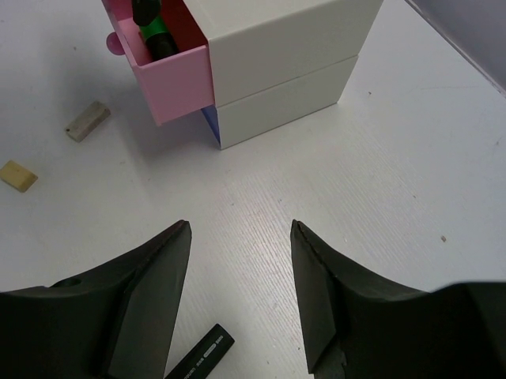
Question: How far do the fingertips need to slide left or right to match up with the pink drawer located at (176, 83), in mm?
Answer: 56 mm left, more or less.

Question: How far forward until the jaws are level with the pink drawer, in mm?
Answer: 144 mm ahead.

